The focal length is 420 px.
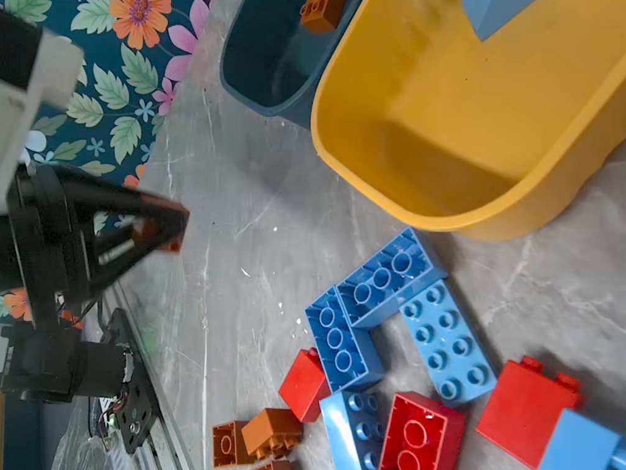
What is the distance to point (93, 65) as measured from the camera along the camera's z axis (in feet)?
2.152

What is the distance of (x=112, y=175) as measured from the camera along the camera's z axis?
0.744 m

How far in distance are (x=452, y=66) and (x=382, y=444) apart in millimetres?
233

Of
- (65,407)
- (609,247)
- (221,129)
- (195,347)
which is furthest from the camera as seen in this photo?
(65,407)

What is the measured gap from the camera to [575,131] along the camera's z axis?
0.185m

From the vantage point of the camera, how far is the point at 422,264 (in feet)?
0.880

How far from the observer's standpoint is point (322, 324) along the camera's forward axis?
292 mm

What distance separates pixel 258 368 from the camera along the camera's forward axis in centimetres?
35.4

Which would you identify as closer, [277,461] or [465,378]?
[465,378]

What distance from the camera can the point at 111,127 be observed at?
710mm

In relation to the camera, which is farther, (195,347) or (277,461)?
(195,347)

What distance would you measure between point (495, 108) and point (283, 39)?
9.17 inches

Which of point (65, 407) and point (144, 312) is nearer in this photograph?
point (144, 312)

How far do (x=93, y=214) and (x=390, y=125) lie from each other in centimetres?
21.2

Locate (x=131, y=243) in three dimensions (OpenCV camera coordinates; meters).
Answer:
(-0.126, 0.006, 0.273)

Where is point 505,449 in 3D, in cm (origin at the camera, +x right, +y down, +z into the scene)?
(8.9, 9.6, 20.8)

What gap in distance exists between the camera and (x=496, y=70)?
287 millimetres

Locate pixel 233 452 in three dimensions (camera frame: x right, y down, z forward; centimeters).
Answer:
(-6.4, 16.5, 31.9)

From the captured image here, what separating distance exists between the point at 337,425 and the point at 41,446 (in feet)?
2.301

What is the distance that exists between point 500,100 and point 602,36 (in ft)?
0.164

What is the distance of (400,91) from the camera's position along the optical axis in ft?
1.038

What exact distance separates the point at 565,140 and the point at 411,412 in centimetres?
14.4

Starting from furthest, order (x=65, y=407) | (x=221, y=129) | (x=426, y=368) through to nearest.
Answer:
(x=65, y=407)
(x=221, y=129)
(x=426, y=368)
